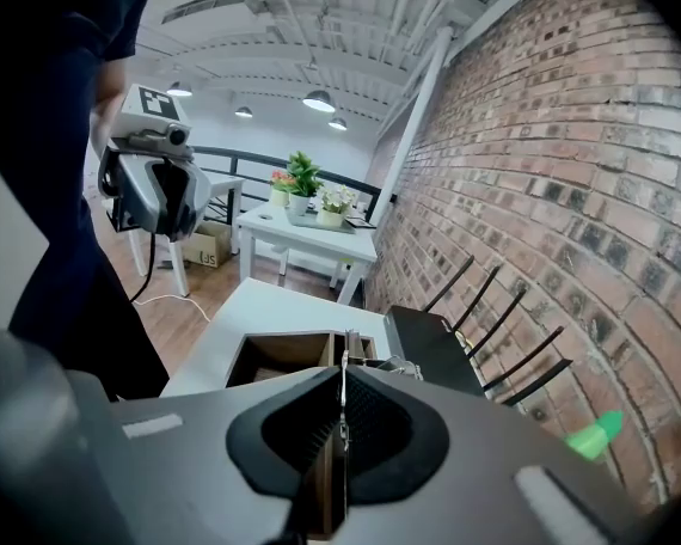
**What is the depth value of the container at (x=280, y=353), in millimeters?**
Roughly 224 mm from the viewpoint.

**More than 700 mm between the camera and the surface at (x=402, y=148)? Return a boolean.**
true

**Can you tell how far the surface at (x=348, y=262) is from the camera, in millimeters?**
Depth: 745 mm.

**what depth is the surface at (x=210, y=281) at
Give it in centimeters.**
Approximately 126.3 cm.

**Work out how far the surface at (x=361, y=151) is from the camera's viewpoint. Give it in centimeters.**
Maybe 403.1 cm.

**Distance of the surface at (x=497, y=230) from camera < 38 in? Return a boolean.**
true

